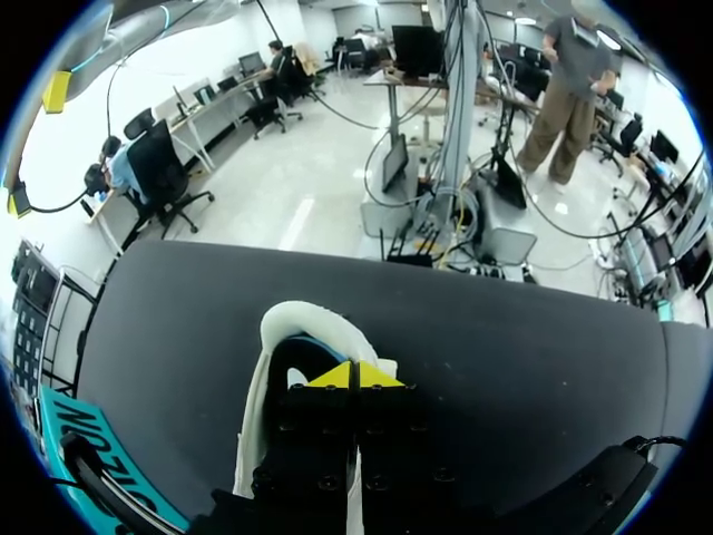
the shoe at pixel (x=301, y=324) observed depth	12 centimetres
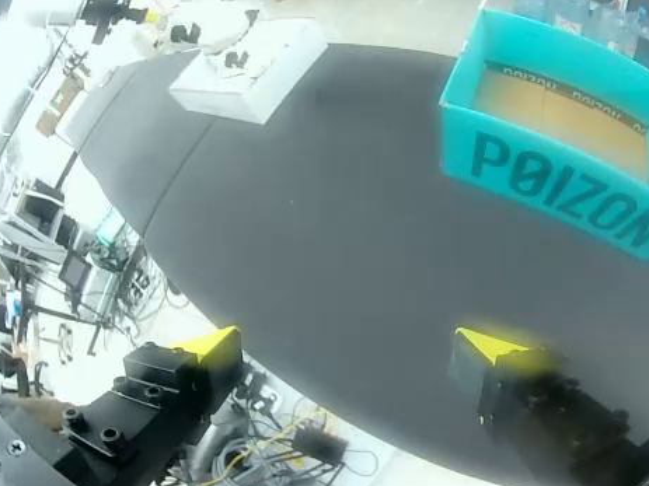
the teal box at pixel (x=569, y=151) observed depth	23 centimetres
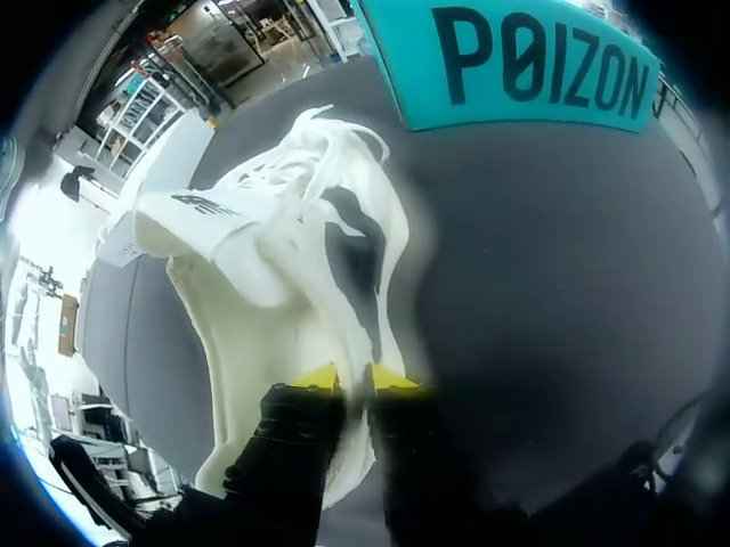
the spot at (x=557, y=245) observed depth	13 centimetres
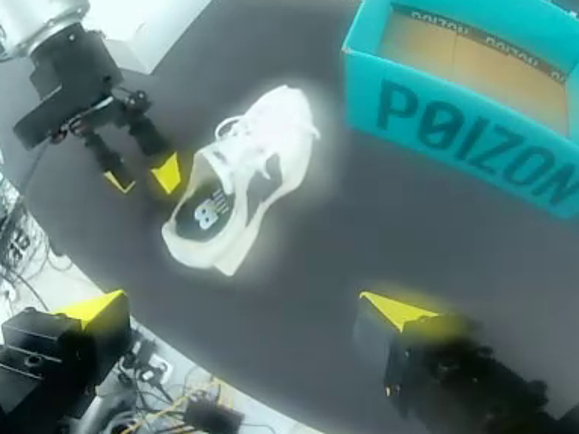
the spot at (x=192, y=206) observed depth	36 centimetres
